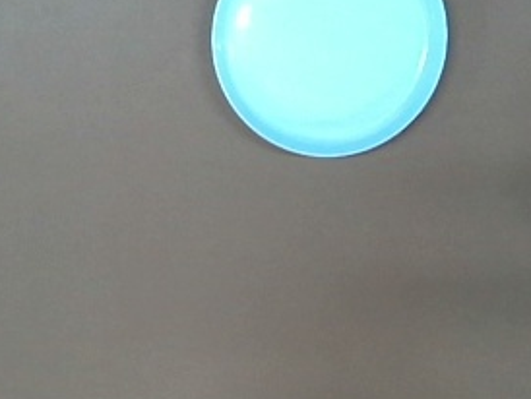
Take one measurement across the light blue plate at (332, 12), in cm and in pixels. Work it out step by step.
Physical size ≈ 18.6 cm
Edge pixels: (212, 37), (446, 37)
Size in pixels = 446 - 212 = 234 px
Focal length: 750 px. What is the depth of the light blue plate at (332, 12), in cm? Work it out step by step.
Distance from the camera = focal length * physical size / size in pixels = 750 * 18.6 / 234 = 59.6 cm
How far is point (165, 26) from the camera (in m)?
0.617
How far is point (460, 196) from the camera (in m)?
0.632
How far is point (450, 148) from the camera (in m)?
0.624
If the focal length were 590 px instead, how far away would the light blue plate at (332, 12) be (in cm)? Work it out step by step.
Distance from the camera = focal length * physical size / size in pixels = 590 * 18.6 / 234 = 46.9 cm
